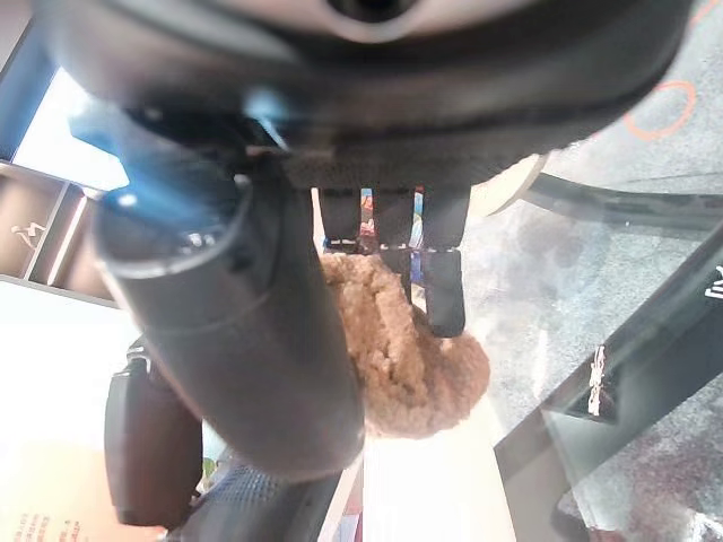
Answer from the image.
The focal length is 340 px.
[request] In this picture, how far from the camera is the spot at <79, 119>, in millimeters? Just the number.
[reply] 50
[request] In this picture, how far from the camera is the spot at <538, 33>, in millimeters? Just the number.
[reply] 41
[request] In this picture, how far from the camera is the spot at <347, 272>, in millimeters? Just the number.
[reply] 102
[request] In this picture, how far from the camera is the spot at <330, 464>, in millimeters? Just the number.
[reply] 89
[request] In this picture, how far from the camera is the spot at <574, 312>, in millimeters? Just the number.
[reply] 353
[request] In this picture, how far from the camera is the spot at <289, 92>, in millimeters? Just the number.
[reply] 47
